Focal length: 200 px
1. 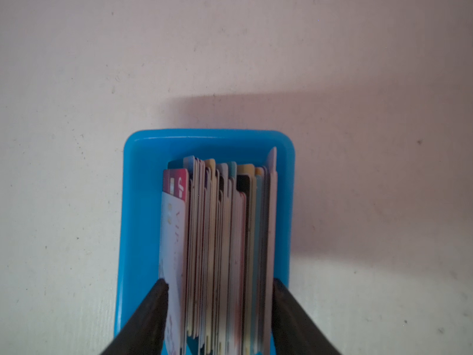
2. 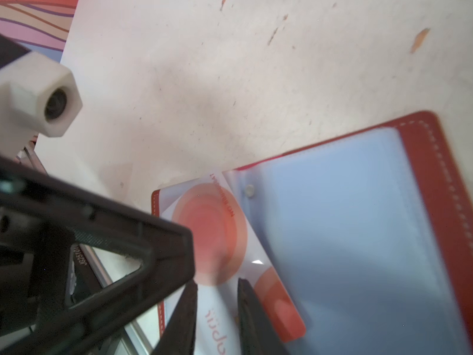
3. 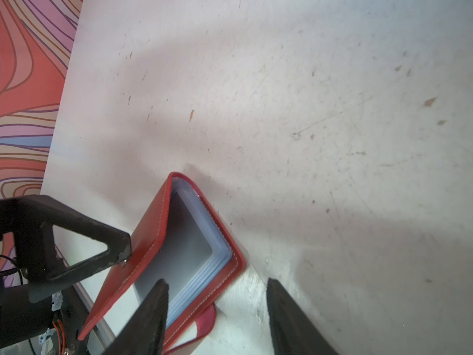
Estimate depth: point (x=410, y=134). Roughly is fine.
97 mm
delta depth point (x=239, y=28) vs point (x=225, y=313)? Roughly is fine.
29 mm
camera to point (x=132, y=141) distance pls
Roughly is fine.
219 mm
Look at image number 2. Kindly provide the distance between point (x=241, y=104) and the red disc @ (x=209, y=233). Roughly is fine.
78 mm
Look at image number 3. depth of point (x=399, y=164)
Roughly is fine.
97 mm
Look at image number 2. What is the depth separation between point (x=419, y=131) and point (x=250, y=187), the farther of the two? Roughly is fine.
30 mm
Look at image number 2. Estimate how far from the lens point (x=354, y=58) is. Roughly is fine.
102 mm
